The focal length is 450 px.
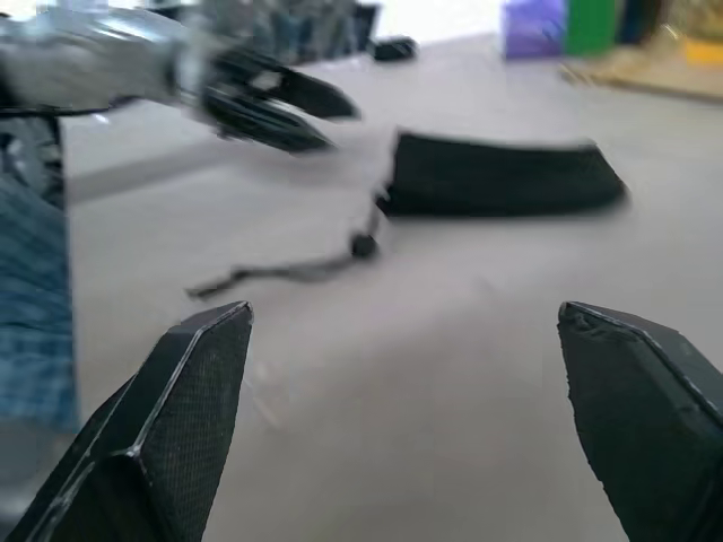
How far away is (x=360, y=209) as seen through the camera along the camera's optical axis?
0.920 feet

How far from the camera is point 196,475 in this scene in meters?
0.07

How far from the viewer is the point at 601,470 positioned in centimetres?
7.8

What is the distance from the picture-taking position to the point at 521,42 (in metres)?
0.59

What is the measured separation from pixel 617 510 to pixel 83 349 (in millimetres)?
219

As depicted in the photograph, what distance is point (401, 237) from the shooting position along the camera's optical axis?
25.2 centimetres

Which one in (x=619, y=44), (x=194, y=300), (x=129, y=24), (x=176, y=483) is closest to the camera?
(x=176, y=483)

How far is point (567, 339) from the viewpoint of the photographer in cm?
9.6

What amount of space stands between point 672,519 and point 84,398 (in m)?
0.20

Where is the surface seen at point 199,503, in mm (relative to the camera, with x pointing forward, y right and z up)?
(70, -25, -37)

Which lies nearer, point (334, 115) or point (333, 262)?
point (333, 262)

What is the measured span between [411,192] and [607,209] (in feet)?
0.37

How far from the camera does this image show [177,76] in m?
0.32

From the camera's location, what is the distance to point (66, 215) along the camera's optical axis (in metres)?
0.33

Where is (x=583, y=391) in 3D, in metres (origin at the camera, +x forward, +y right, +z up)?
(0.087, 0.045, -0.024)

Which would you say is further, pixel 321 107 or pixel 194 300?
pixel 321 107

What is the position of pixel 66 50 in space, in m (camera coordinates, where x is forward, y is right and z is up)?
(0.301, -0.199, 0.152)

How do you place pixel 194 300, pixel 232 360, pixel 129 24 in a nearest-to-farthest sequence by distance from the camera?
pixel 232 360, pixel 194 300, pixel 129 24

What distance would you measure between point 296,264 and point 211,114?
14.9 cm

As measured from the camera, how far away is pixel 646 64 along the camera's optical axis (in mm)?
454

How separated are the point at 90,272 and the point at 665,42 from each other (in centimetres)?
54.7

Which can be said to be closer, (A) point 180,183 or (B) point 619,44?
(A) point 180,183
